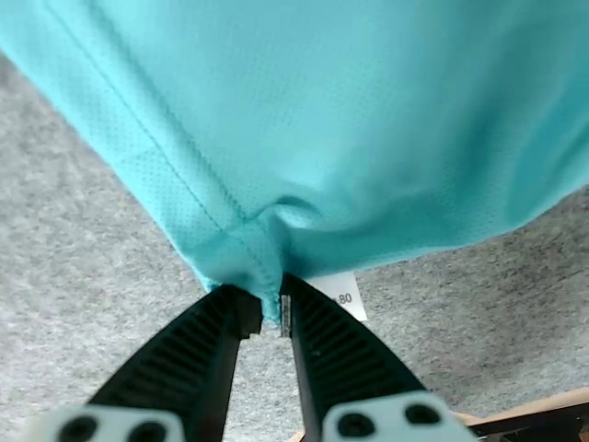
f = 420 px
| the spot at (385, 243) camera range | 132mm |
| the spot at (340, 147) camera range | 110mm |
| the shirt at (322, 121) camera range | 105mm |
